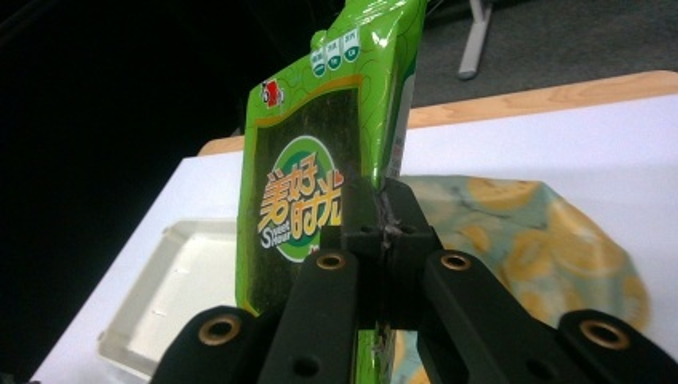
1. Pixel (347, 205) and the packet at (327, 152): which one is nearer to the camera? Reply in plain English.
Pixel (347, 205) is closer to the camera.
2. Pixel (406, 295) and pixel (512, 319): which one is nearer to the camera? Reply in plain English.
Pixel (512, 319) is closer to the camera.
3. Pixel (578, 285) and pixel (626, 231): which one is nearer to the camera? Reply in plain English.
Pixel (578, 285) is closer to the camera.
